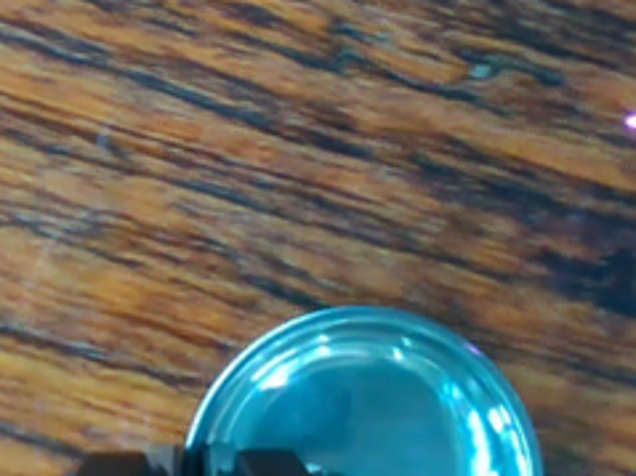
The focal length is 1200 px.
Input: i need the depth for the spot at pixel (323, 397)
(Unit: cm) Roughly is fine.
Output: Close to 24cm.
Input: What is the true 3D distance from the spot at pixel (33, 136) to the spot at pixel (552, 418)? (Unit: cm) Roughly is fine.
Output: 14cm
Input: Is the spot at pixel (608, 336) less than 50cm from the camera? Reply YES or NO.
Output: YES
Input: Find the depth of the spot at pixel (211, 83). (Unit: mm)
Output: The camera is 269mm from the spot at pixel (211, 83).
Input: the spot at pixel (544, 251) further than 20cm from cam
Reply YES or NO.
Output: YES
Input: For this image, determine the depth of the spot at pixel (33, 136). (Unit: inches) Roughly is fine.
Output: I'd say 10in.
